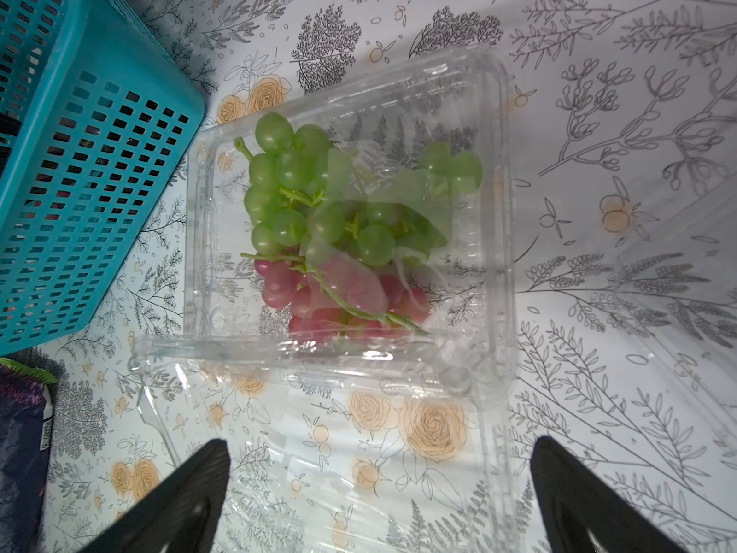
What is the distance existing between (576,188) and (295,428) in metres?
0.225

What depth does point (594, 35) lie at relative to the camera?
6.06 inches

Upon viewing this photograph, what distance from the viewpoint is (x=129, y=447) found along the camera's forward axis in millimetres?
311

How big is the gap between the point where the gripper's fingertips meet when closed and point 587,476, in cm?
5.6

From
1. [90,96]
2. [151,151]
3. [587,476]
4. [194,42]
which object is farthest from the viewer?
[194,42]

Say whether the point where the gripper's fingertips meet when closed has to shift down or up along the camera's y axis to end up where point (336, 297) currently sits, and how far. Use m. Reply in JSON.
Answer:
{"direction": "up", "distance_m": 0.042}

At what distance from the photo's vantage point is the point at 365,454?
0.199 meters

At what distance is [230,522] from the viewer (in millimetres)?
248

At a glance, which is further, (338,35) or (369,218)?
(338,35)

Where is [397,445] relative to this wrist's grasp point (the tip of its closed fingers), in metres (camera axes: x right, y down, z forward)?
(0.015, 0.046, 0.095)

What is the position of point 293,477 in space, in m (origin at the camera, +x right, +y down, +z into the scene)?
(-0.053, 0.135, 0.223)

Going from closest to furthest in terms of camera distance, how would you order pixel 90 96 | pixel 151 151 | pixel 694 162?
pixel 694 162 → pixel 90 96 → pixel 151 151

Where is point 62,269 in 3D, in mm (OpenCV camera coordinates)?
(-265, -6, 275)

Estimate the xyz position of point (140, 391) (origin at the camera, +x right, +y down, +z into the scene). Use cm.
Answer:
(-22.2, 10.4, 30.6)

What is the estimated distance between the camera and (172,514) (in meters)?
0.073

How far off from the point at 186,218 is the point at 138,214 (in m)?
0.054

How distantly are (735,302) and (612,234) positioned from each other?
2.04 inches

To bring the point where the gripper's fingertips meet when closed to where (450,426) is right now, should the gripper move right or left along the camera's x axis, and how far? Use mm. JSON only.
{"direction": "right", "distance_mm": 45}

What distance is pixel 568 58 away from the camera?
6.25 inches

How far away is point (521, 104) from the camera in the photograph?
168 millimetres

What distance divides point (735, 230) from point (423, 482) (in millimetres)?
189

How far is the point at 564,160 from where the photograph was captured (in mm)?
157

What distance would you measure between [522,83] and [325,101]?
129 mm

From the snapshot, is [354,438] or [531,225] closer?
[531,225]

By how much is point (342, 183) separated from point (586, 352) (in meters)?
0.142

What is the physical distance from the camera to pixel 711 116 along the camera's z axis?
5.24 inches

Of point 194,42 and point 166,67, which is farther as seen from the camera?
point 194,42
